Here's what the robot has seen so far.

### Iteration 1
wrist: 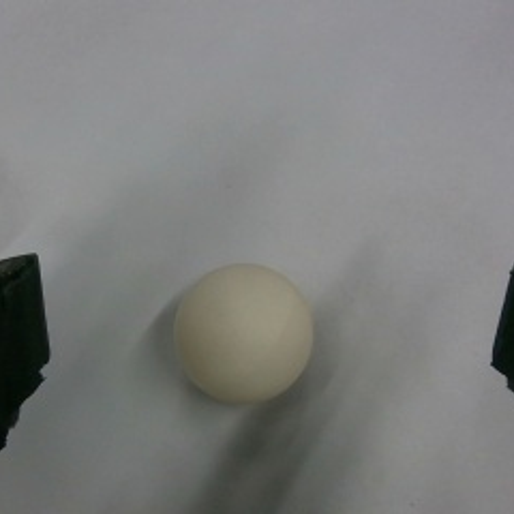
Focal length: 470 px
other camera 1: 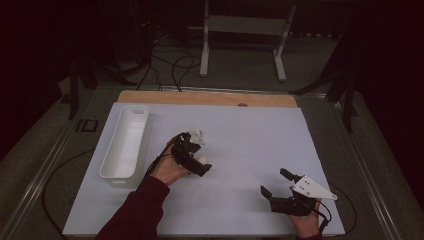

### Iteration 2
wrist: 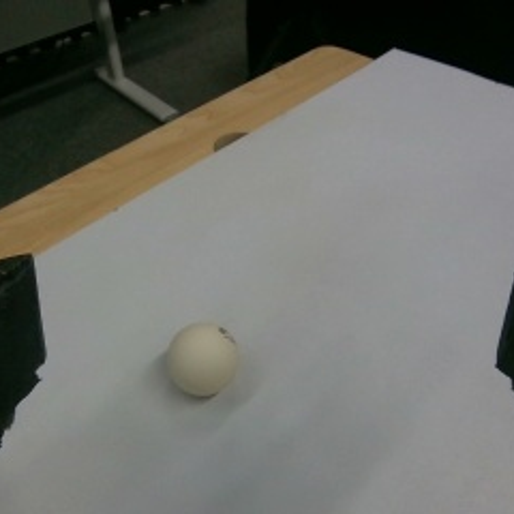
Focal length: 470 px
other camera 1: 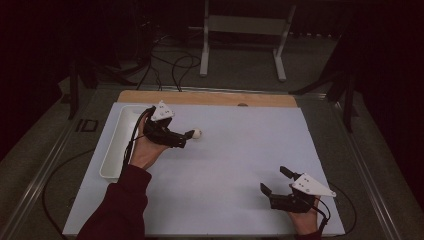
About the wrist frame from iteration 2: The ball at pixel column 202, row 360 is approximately 39 mm in width.
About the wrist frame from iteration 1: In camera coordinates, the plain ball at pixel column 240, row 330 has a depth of 118 mm.
